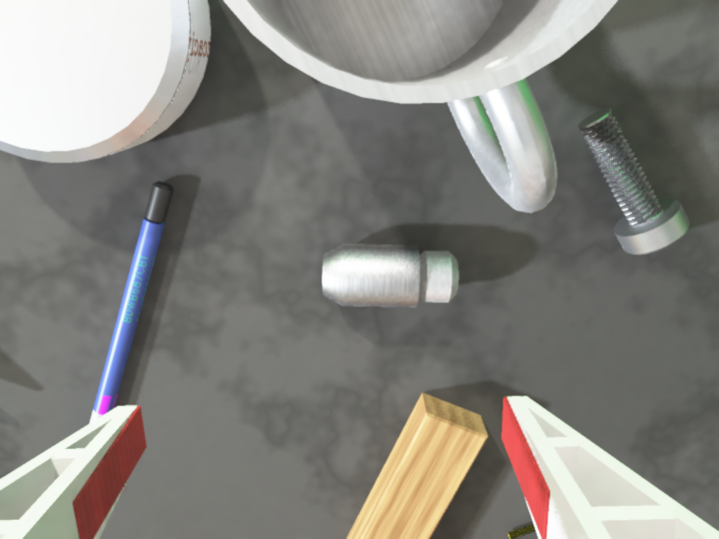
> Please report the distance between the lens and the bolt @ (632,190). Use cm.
Approximately 20.6cm.
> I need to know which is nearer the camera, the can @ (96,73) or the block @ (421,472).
That would be the can.
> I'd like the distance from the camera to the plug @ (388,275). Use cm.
Around 21.0cm.
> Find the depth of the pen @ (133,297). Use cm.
Maybe 22.7cm.
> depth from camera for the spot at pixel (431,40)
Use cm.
20.4cm, roughly.
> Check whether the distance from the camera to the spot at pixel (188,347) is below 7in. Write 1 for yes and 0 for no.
0
